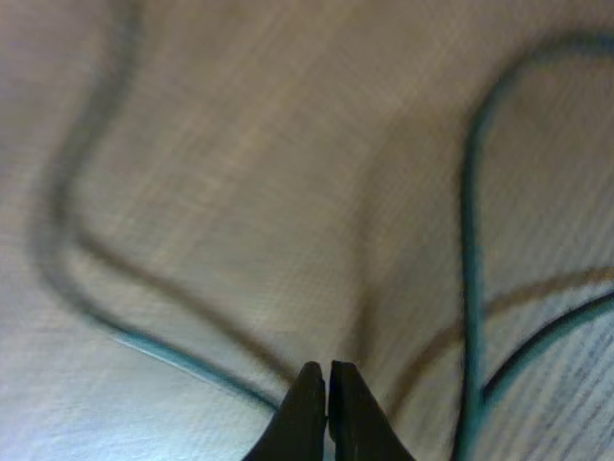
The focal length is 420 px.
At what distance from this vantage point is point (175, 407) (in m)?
0.12

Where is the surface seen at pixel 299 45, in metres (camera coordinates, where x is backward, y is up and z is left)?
(-0.124, 0.055, 0.002)

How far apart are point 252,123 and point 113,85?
1.81 inches

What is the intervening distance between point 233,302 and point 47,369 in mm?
58

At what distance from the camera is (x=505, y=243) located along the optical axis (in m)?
0.11

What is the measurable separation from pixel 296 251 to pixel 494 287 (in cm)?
5.5

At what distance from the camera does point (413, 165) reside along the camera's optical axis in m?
0.12

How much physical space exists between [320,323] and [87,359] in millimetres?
68

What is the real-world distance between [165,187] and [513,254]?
10.1cm

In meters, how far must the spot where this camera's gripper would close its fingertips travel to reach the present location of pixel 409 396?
0.03

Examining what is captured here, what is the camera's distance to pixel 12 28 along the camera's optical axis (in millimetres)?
137

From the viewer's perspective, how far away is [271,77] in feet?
0.41

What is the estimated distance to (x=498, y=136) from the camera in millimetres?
114

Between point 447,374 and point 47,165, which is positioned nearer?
point 447,374

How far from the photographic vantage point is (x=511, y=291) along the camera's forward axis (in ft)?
0.36

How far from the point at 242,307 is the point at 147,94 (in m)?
0.07

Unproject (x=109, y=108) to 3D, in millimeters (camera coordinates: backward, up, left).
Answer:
(-130, 37, 60)

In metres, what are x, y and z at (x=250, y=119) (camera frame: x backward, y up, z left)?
(-0.123, 0.033, 0.017)

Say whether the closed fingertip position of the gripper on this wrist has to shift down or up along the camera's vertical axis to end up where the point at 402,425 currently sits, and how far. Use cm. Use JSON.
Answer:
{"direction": "down", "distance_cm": 1.7}

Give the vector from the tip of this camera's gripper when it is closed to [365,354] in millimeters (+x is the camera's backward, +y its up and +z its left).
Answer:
(-17, 1, -11)

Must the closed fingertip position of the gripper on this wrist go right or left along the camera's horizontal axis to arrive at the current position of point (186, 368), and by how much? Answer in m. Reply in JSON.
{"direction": "left", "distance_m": 0.039}

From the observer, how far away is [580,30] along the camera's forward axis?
11.4 cm

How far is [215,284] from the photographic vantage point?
0.391 feet
